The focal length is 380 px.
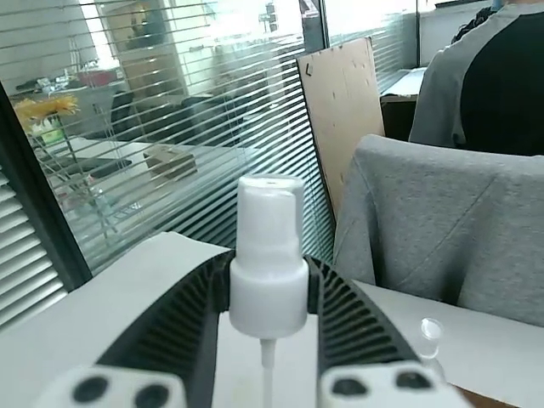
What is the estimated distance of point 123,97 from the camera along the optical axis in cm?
80.2

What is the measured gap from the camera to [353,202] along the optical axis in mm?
543

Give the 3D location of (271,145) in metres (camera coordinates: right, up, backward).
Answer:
(-0.024, 0.185, -1.211)

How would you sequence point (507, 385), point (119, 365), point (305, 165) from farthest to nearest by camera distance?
point (305, 165)
point (507, 385)
point (119, 365)

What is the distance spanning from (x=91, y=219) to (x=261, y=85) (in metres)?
0.62

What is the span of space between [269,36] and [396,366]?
1187mm

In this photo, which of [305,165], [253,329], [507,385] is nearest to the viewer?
[253,329]

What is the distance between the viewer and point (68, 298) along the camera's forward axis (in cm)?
65.5

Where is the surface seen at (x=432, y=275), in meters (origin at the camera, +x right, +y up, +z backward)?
(0.205, -0.096, -0.516)

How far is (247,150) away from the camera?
3.686 ft

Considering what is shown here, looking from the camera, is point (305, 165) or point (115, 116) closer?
point (115, 116)

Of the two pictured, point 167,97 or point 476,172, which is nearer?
point 476,172

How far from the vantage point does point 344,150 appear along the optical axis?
54.17 inches

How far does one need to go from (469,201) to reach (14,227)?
697 millimetres

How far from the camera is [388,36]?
1833mm

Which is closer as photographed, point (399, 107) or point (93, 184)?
point (93, 184)

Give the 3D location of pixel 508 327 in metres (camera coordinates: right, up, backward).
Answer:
(0.273, -0.147, -0.458)

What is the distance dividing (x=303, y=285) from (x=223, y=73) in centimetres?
97.8

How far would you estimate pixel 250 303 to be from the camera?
12.1 centimetres

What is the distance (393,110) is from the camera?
5.492 ft

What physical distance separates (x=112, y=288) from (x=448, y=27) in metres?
2.10

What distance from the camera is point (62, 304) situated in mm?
643

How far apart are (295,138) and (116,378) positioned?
1267mm
